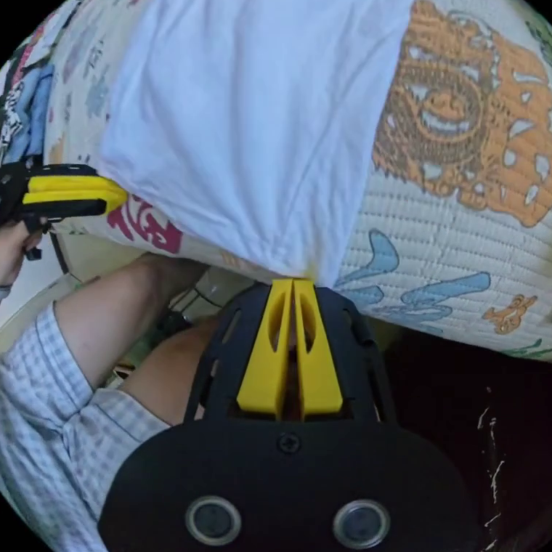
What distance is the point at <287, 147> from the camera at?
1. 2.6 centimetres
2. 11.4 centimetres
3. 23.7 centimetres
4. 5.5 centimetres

2. 11.4 centimetres

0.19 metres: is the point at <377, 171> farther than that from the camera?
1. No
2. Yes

1. No

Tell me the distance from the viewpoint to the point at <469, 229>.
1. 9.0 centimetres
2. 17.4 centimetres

1. 9.0 centimetres

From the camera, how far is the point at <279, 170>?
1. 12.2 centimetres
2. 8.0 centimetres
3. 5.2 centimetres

1. 12.2 centimetres

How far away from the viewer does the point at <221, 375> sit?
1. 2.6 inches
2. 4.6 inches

1. 2.6 inches

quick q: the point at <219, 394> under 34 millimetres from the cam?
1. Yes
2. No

2. No

